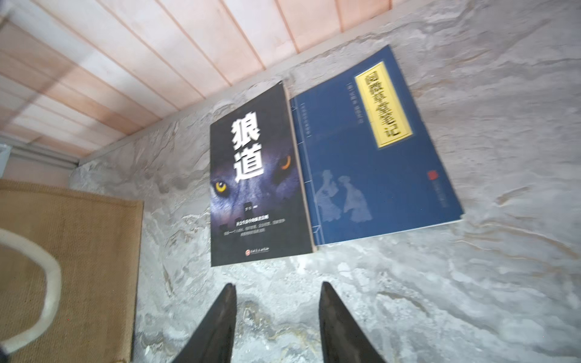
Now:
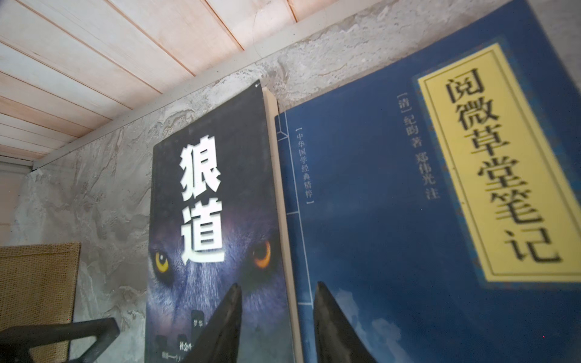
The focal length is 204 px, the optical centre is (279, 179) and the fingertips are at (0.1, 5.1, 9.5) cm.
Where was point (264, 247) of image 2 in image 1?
[286, 158]
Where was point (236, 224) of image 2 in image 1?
[270, 153]
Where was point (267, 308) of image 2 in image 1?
[289, 186]
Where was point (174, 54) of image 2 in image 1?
[222, 72]
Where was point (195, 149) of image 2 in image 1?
[242, 120]
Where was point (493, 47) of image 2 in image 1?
[381, 62]
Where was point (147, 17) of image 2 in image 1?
[211, 49]
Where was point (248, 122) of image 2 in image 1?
[276, 101]
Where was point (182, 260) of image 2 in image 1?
[236, 181]
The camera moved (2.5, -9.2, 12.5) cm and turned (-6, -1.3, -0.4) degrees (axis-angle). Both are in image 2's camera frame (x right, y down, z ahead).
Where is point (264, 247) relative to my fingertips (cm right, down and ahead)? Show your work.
In image 1: (286, 158)
Lens distortion: small
With the camera's turn undone = (286, 158) rotated by (6, 1.3, 0.4) degrees = (291, 136)
Parallax in y = 136 - 247 = -111 px
Pixels from centre = 136 - 179 = -43 px
Depth = (focal length * move down - pixels from centre * move ahead) / parallax = (204 * (-9.2) - (-43) * 12.5) / (-111) = (-1876.8 - (-537.5)) / (-111) = -1339.3 / (-111) = 12.1 cm
Right of the camera ≈ -0.9 cm
Down from the camera ≈ 3.8 cm
From the fingertips = (right, down, depth) - fingertips = (-0.9, 3.8, 12.1) - (0.1, 5.1, 9.5) = (-1.0, -1.3, 2.6) cm
Between the fingers? no
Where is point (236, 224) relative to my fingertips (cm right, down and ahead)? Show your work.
In image 1: (270, 153)
Lens distortion: small
With the camera's turn undone = (270, 153) rotated by (6, 1.3, 0.4) degrees = (275, 131)
Parallax in y = 131 - 224 = -93 px
Pixels from centre = 131 - 179 = -48 px
Depth = (focal length * move down - pixels from centre * move ahead) / parallax = (204 * (-9.2) - (-48) * 12.5) / (-93) = (-1876.8 - (-600)) / (-93) = -1276.8 / (-93) = 13.7 cm
Right of the camera = (x - centre x) * depth / focal length = (236 - 279) * 13.7 / 204 = -2.9 cm
Down from the camera = (y - centre y) * depth / focal length = (224 - 179) * 13.7 / 204 = 3.0 cm
From the fingertips = (right, down, depth) - fingertips = (-2.9, 3.0, 13.7) - (0.1, 5.1, 9.5) = (-3.0, -2.1, 4.2) cm
Between the fingers? no
